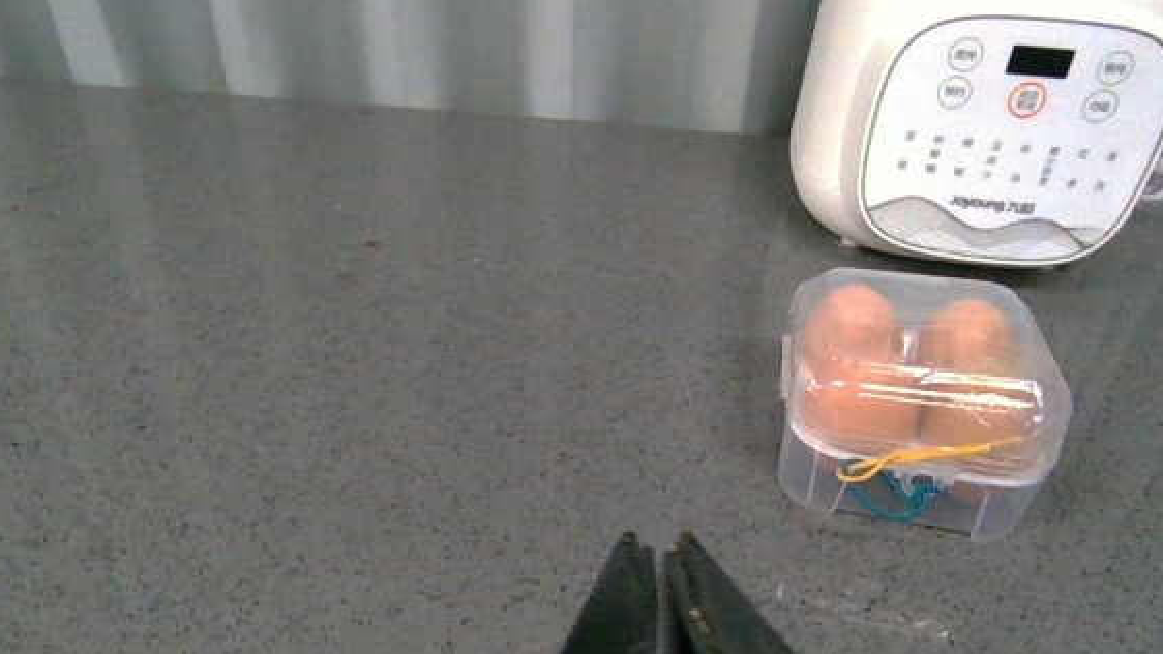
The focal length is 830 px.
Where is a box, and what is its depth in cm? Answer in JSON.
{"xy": [926, 392], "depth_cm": 29.8}
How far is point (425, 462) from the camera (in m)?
0.344
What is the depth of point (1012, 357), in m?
0.301
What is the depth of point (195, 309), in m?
0.441
